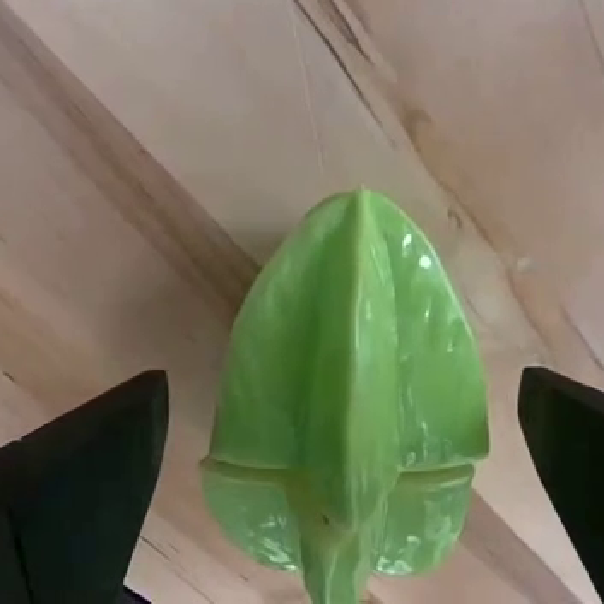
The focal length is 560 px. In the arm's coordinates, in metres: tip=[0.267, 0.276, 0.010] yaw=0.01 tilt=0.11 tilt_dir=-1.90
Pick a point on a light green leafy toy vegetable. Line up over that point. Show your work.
Light green leafy toy vegetable: at (349, 438)
Going straight down, the gripper lands at: (352, 391)
Offset right in the picture: about -0.001 m
Offset up in the picture: about 0.007 m (measured in the arm's xy plane; from this camera angle, the point appears below the landing spot)
Picture right, in the arm's axes = (cos(yaw), sin(yaw)) = (cos(0.01), sin(0.01)) = (1.000, 0.010)
Picture up, in the arm's axes = (-sin(yaw), cos(yaw)) = (-0.010, 1.000)
Move = offset right * picture right + offset up * picture up = -0.001 * (1.000, 0.010) + 0.007 * (-0.010, 1.000) = (-0.001, 0.007) m
New position = tip + move = (0.267, 0.276) + (-0.001, 0.007) = (0.266, 0.283) m
Length of the move = sqrt((-0.001)^2 + 0.007^2) = 0.007 m
Lined up to begin with (within 0.02 m)? 0.007 < 0.02, so yes
